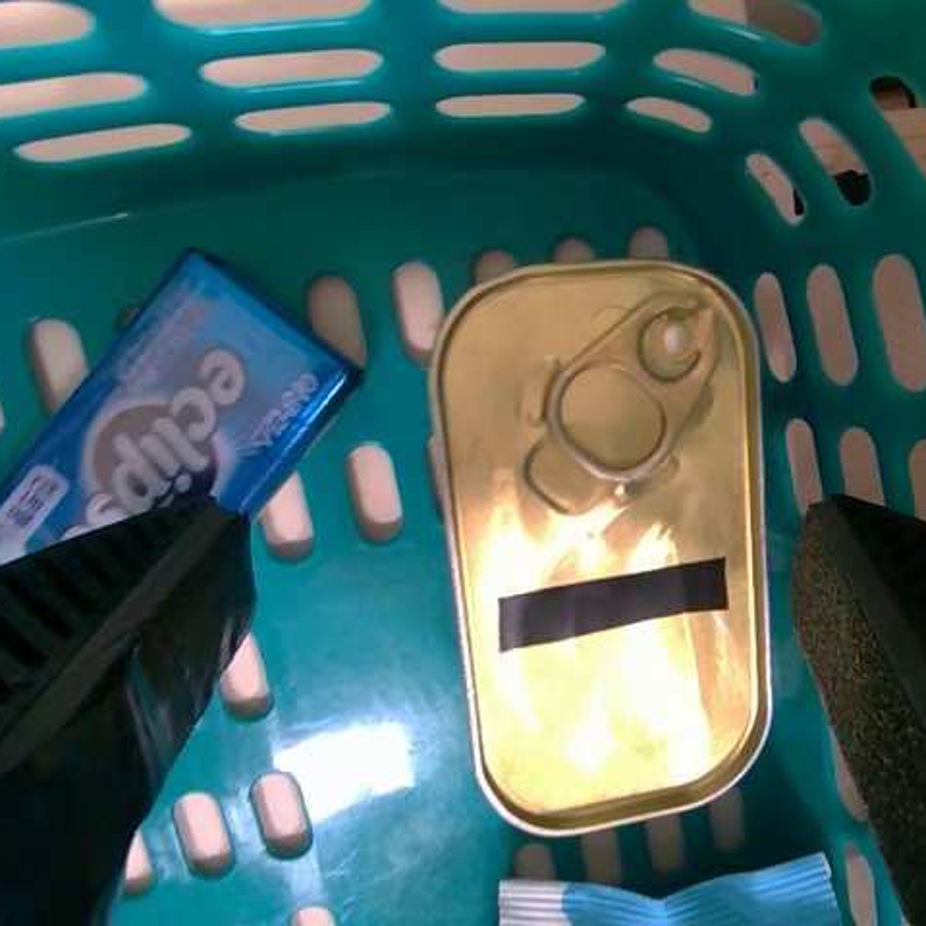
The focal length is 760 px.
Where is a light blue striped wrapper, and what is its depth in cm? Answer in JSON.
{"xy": [710, 896], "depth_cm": 17.9}
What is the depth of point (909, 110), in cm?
11.2
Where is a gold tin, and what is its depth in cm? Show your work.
Pixel: (606, 722)
Opposite edges: (585, 264), (628, 822)
Size in the image = √((628 - 585)² + (822 - 264)²) = 560 px
Actual size ≈ 10.2 cm
Distance = focal length × actual size / size in the image = 760 × 10.2 / 560 = 13.8 cm
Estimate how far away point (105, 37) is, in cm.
9.5
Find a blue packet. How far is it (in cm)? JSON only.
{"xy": [191, 404], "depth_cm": 13.9}
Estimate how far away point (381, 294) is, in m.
0.17
